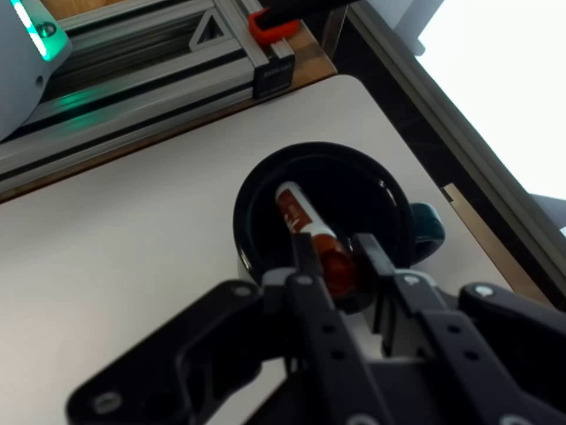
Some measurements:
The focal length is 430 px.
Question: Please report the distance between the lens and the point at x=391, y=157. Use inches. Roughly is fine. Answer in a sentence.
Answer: Looking through the camera, the point at x=391, y=157 is about 15 inches away.

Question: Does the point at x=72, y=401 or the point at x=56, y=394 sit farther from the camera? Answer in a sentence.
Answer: Comparing how far the point at x=72, y=401 and the point at x=56, y=394 are from the camera, the farther is the point at x=56, y=394.

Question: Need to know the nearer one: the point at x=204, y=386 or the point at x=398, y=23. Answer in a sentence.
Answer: In the depth comparison of the point at x=204, y=386 and the point at x=398, y=23, the closer one is the point at x=204, y=386.

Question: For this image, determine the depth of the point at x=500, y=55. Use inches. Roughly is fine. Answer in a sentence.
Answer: The image puts the point at x=500, y=55 at a depth of 44 inches.

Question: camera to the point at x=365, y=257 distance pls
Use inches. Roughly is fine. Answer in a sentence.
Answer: Seen from the camera, the point at x=365, y=257 lies at a depth of 6 inches.

